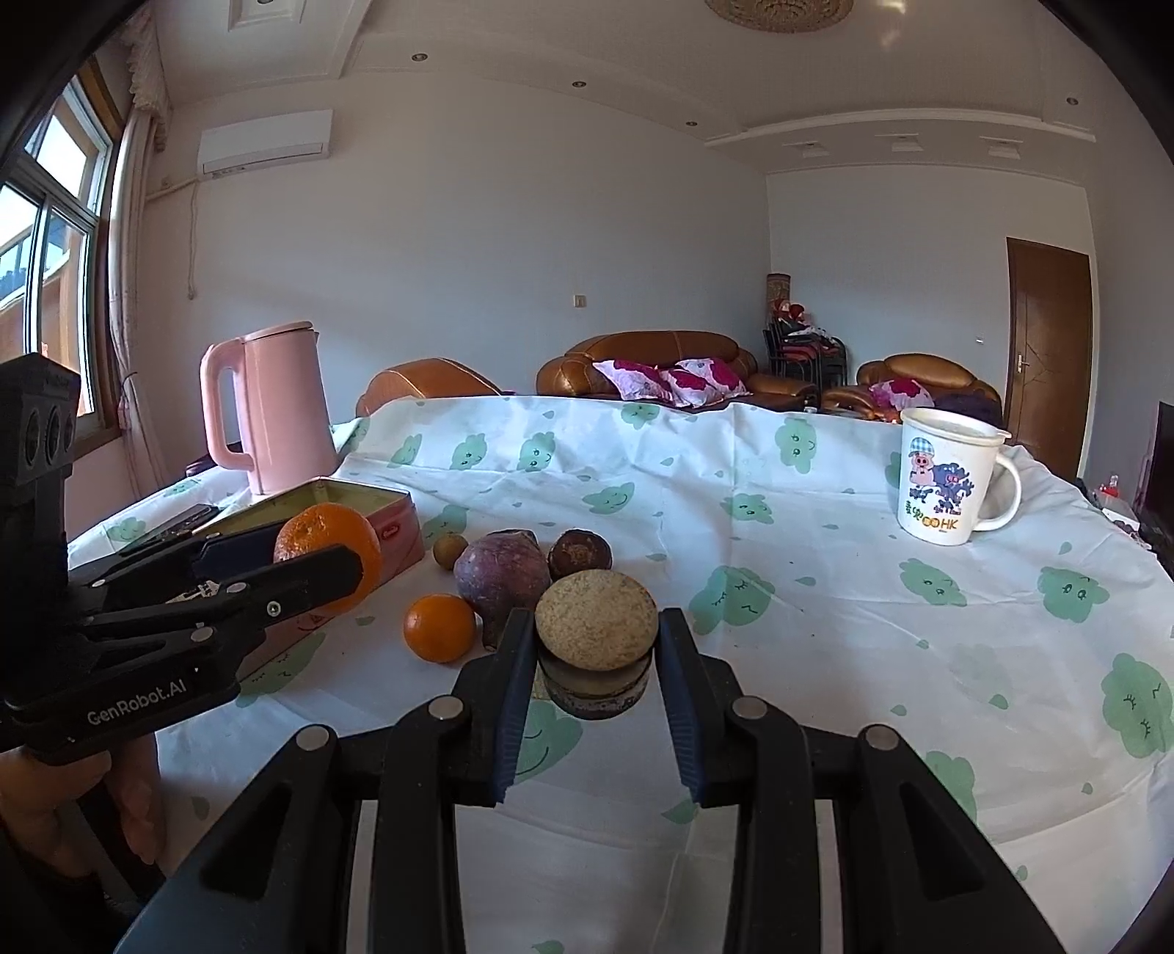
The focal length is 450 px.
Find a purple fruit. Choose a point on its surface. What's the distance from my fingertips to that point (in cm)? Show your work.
Where the fingertips would meet: at (596, 629), depth ≈ 12.9 cm
Purple fruit: at (502, 576), depth ≈ 22.0 cm
Forward = object depth - fingertip depth = 22.0 - 12.9 = 9.1 cm
Right of the fingertips ≈ -4.6 cm
Down from the fingertips ≈ -0.1 cm
Straight-line distance = √(forward² + right² + down²) = √(9.1² + (-4.6)² + (-0.1)²) = 10.2 cm
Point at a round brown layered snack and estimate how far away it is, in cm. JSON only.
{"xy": [595, 642], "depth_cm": 10.9}
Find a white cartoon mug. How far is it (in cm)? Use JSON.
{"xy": [948, 477], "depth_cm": 26.6}
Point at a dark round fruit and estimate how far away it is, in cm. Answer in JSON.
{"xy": [578, 552], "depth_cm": 26.8}
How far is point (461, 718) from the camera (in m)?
0.074
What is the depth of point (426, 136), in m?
1.939
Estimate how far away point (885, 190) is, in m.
2.793
